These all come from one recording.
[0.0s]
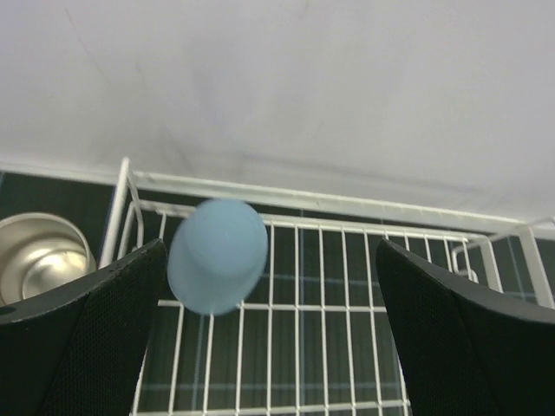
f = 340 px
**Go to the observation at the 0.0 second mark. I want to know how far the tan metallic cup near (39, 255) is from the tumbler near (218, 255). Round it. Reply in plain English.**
~19 cm

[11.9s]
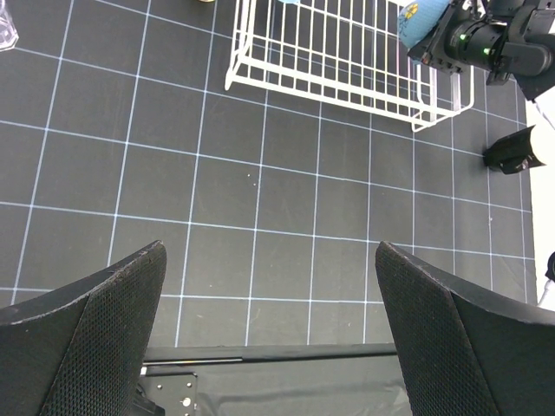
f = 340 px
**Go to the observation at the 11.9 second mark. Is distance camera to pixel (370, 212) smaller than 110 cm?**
yes

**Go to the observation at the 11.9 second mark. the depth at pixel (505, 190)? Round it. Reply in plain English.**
About 77 cm from the camera.

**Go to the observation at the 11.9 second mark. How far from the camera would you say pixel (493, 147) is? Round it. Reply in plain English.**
I'd say 74 cm.

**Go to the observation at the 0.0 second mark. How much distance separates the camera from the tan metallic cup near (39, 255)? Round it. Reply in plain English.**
Roughly 30 cm from the viewpoint.

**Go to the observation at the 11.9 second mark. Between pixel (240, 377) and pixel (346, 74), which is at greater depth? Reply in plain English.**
Pixel (346, 74) is farther.

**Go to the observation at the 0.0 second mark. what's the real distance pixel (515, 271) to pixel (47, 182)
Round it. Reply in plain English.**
That's roughly 60 cm.

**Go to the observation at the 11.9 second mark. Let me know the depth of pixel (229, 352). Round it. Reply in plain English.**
Looks like 51 cm.

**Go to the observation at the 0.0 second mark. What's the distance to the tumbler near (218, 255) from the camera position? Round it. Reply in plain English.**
That's 22 cm.

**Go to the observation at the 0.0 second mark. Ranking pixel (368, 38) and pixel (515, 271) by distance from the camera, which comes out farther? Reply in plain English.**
It would be pixel (515, 271).

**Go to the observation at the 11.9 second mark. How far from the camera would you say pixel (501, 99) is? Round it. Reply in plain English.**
It's 80 cm away.

